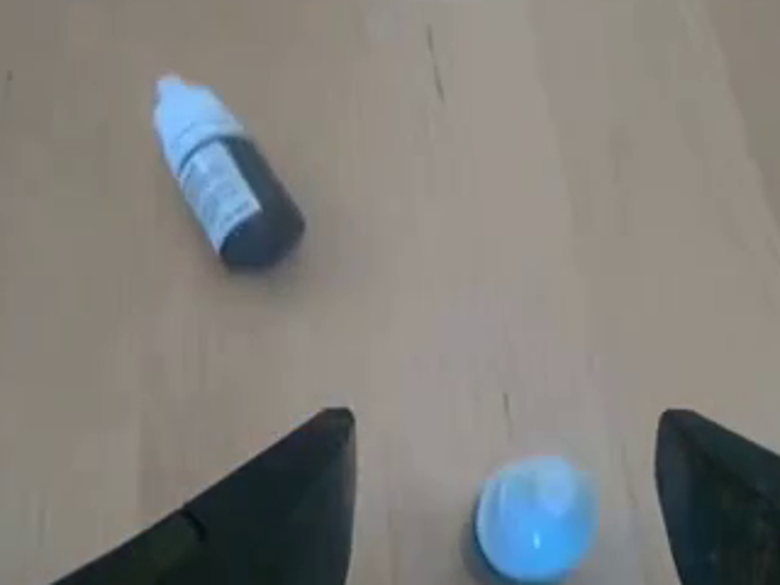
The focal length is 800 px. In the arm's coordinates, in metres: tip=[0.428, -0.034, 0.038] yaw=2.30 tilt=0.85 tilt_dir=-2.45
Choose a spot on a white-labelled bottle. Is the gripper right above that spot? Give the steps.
White-labelled bottle: pixel (230, 181)
Spot straight below the gripper: (512, 478)
Offset right in the image ≈ -0.052 m
Offset up in the image ≈ 0.064 m
Image right, in the arm's axes = (cos(yaw), sin(yaw)) = (cos(2.30), sin(2.30)) = (-0.666, 0.746)
Image up, in the arm's axes = (-sin(yaw), cos(yaw)) = (-0.746, -0.666)
Move = offset right × image right + offset up × image up = -0.052 × (-0.666, 0.746) + 0.064 × (-0.746, -0.666) = (-0.013, -0.081) m
New position = tip + move = (0.428, -0.034) + (-0.013, -0.081) = (0.415, -0.115) m
Length of the move = √((-0.013)² + (-0.081)²) = 0.082 m
Lined up (within 0.02 m)? 0.082 ≥ 0.02, so no
